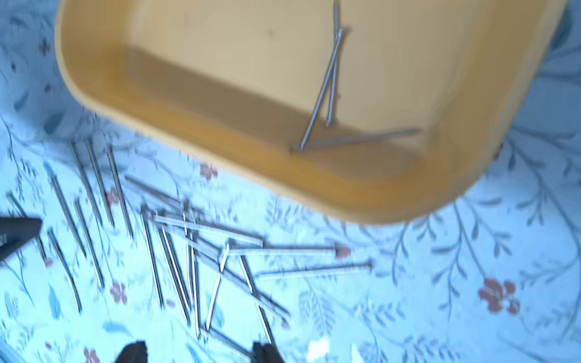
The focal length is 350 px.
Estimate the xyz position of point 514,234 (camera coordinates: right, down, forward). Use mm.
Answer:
(115, 25, 224)

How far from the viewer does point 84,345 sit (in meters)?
0.271

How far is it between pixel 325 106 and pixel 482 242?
0.111 m

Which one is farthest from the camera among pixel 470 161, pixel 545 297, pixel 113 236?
pixel 113 236

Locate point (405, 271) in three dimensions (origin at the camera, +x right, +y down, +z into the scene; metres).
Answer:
(0.064, 0.049, 0.232)

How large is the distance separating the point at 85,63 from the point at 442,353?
0.921 ft

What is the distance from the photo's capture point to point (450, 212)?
0.746ft

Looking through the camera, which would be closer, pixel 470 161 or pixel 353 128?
pixel 470 161

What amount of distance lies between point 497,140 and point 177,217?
0.636ft

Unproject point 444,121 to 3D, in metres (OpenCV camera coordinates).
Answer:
(0.083, -0.033, 0.223)

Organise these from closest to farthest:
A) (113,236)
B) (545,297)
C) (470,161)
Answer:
1. (470,161)
2. (545,297)
3. (113,236)

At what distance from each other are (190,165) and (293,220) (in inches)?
3.28

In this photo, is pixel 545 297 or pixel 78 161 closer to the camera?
pixel 545 297

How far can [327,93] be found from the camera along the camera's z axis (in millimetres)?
233

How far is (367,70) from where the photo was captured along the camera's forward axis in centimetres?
22.8

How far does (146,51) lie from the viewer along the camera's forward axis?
0.248 meters

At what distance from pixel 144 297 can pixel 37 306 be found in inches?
4.67

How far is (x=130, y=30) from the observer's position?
0.244 meters

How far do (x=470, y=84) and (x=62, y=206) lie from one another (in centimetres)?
30.5

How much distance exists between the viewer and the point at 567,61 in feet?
0.711

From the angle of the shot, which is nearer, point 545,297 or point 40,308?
point 545,297

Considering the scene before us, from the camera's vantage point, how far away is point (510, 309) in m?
0.226

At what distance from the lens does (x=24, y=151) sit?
274 mm
